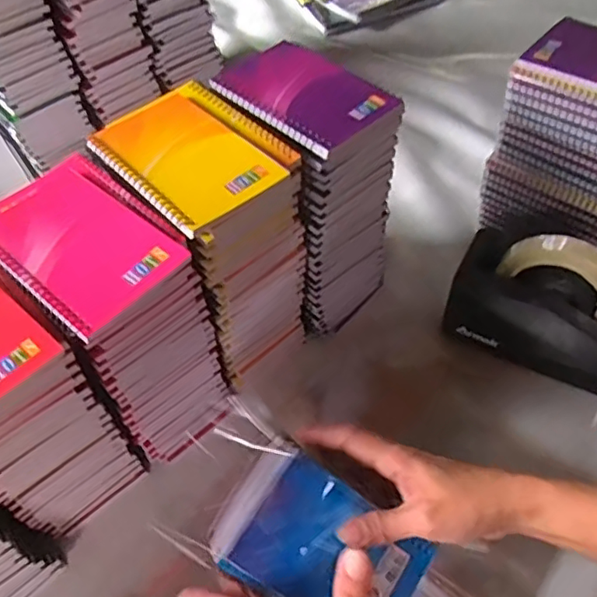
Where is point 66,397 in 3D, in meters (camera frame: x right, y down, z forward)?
(-0.149, 0.064, 0.372)

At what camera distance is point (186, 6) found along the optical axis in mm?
712

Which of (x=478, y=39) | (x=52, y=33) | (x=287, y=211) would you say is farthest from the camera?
(x=478, y=39)

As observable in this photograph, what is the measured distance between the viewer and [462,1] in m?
0.948

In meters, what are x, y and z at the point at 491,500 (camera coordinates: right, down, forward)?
(0.121, 0.127, 0.361)

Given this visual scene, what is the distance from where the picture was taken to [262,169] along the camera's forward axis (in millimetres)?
386

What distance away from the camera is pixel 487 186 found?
0.605 m

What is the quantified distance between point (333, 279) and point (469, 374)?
16.2 cm

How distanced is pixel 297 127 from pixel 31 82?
403 mm

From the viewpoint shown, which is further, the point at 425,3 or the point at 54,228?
the point at 425,3

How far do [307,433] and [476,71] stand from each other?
65.8 cm

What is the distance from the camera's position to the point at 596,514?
1.140ft

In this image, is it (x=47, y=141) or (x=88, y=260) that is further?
(x=47, y=141)

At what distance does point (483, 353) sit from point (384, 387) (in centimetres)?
10.2

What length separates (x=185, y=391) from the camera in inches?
18.94

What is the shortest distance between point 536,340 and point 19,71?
0.606 meters

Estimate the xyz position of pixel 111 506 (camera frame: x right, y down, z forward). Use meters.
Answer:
(-0.160, 0.178, 0.495)

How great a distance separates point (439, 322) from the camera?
1.881 feet

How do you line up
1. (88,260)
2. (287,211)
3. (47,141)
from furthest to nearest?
(47,141), (287,211), (88,260)

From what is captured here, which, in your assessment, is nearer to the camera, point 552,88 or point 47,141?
point 552,88

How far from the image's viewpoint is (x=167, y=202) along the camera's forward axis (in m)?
0.368

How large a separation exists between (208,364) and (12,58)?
1.380ft

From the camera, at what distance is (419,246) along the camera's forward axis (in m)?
0.654
